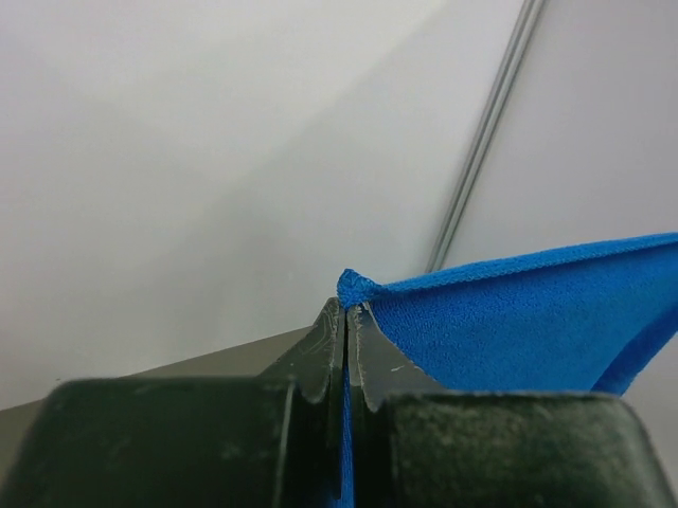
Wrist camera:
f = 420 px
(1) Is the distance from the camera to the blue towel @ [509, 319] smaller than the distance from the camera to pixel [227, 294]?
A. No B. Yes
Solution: B.
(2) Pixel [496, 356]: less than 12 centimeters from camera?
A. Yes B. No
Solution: B.
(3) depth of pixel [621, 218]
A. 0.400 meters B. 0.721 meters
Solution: B.
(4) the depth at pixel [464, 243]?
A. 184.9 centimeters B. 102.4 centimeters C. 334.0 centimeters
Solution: B.
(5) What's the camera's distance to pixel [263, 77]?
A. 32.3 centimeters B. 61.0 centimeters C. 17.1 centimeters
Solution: B.
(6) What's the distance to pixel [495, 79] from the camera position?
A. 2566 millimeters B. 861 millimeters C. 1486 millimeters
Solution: B.
